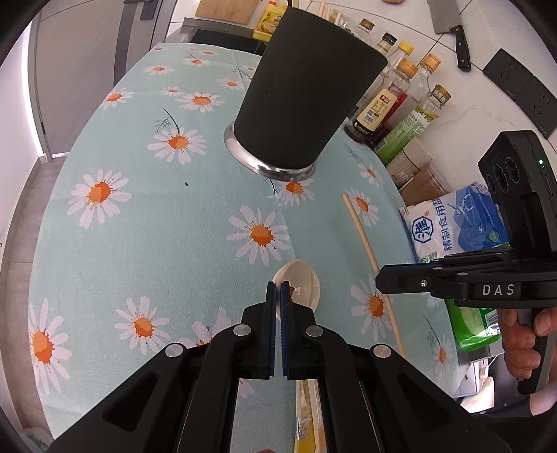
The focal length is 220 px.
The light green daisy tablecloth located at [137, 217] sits 14.4 cm from the camera.
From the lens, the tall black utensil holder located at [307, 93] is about 15.5 cm away.
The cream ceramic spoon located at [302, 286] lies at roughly 14.9 cm from the camera.
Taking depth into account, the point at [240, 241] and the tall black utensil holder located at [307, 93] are 13.5 cm apart.
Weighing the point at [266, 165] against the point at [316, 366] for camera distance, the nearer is the point at [316, 366].
